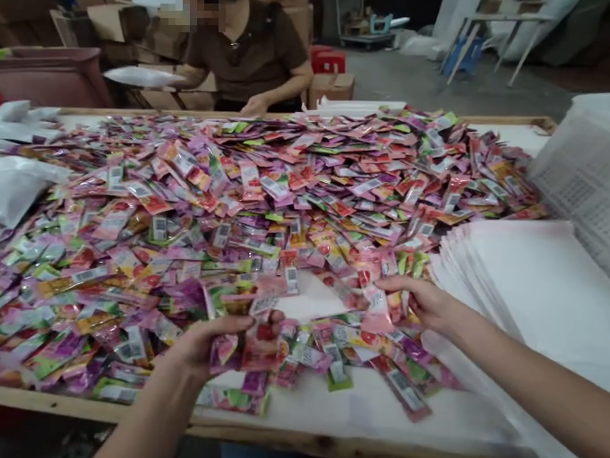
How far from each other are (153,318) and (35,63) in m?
1.996

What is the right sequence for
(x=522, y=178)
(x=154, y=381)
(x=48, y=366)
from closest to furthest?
(x=154, y=381) → (x=48, y=366) → (x=522, y=178)

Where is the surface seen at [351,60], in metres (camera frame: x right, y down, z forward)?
(0.755, -3.711, 4.646)

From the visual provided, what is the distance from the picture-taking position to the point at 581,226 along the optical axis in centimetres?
50.6

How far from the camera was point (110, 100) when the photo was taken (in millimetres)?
1747

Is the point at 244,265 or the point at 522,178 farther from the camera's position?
the point at 522,178

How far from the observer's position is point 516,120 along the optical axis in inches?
40.58

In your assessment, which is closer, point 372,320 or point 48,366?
point 372,320

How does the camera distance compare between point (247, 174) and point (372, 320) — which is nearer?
point (372, 320)

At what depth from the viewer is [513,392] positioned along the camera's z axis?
0.281 meters

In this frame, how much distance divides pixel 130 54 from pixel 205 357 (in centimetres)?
333.0

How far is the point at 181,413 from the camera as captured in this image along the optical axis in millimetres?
259

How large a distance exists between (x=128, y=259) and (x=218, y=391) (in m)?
0.293

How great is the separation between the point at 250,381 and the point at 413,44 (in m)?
5.807

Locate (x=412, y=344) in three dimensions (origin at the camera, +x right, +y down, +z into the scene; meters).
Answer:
(0.158, 0.228, 0.425)

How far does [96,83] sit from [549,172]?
219.9 cm

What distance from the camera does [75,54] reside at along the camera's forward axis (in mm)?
1394

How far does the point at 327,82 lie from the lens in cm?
250.5

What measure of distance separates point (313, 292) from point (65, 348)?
0.373m

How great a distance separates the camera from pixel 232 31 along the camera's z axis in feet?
3.151

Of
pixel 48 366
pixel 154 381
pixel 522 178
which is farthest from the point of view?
pixel 522 178

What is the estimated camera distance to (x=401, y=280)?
1.036 ft

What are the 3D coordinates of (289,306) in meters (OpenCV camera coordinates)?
(-0.028, 0.180, 0.493)
